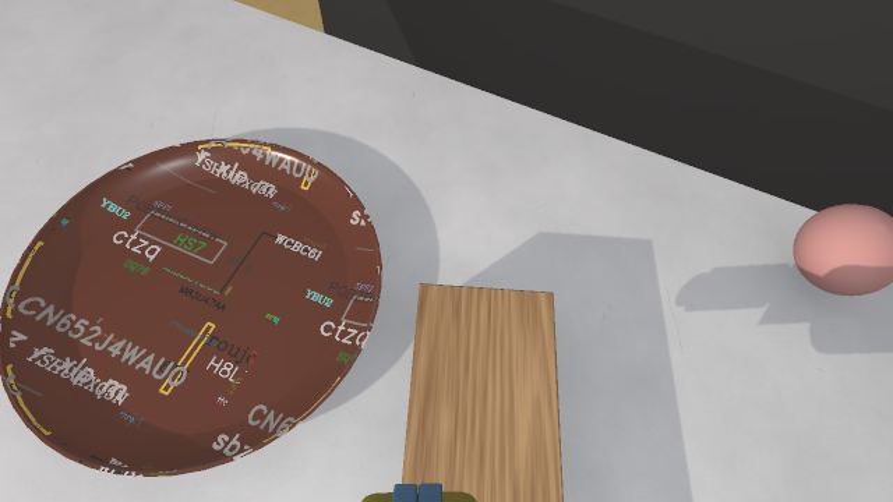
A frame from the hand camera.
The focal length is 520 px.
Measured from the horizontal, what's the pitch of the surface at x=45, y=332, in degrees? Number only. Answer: 25
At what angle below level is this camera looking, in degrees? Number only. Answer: 61
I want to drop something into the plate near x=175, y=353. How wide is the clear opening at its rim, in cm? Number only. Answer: 15.8
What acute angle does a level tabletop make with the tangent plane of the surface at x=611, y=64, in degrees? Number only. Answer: 90
